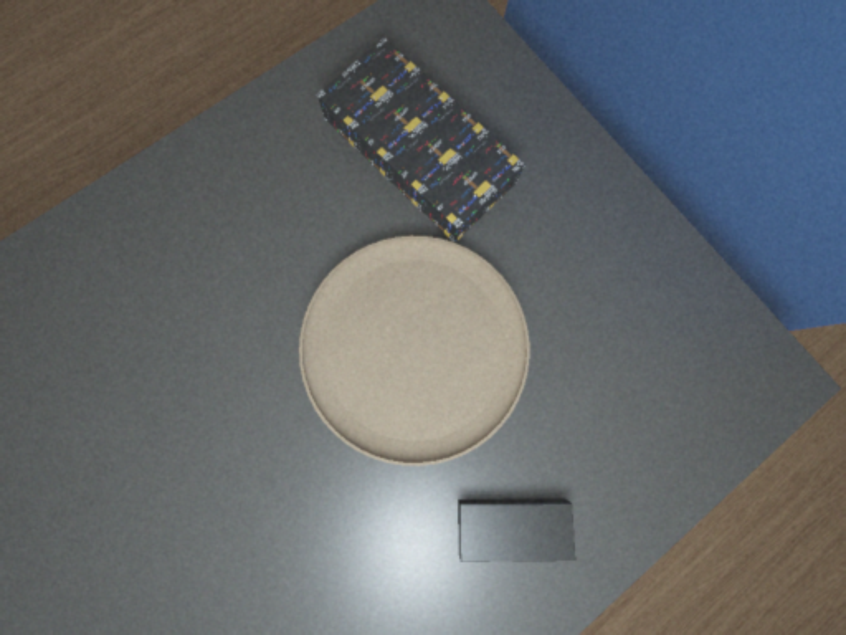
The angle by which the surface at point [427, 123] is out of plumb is 90 degrees.
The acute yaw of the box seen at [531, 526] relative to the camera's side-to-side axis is 0 degrees.
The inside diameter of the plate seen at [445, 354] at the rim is 23.7 cm.
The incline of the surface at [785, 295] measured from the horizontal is 90 degrees.
